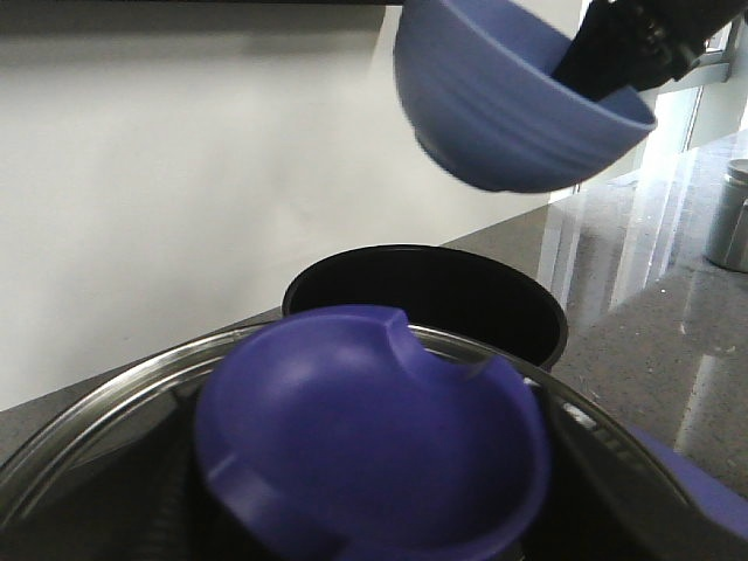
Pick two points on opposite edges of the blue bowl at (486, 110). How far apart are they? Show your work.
True size ~ 12.2 cm
Edge pixels: (401, 21), (595, 174)
Size in the image = sqrt((595 - 401)**2 + (174 - 21)**2) = 247 px
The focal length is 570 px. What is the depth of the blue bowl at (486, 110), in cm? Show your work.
Distance from the camera = focal length * true size / size in the image = 570 * 12.2 / 247 = 28.2 cm
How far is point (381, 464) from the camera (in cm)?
9.5
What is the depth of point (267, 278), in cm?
59.5
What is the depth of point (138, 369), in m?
0.176
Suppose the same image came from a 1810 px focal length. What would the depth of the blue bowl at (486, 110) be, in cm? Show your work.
Distance from the camera = focal length * true size / size in the image = 1810 * 12.2 / 247 = 89.4 cm
